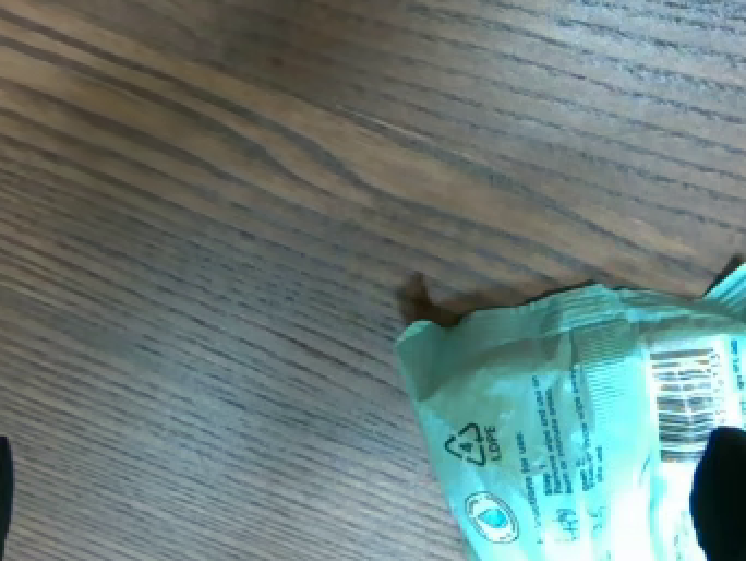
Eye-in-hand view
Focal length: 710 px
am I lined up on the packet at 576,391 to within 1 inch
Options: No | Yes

No

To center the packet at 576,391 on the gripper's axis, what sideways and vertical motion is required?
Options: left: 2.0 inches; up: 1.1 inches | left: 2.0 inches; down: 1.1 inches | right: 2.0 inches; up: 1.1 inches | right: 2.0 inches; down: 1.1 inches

right: 2.0 inches; down: 1.1 inches

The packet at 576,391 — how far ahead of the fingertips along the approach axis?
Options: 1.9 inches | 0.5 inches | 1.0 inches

1.9 inches

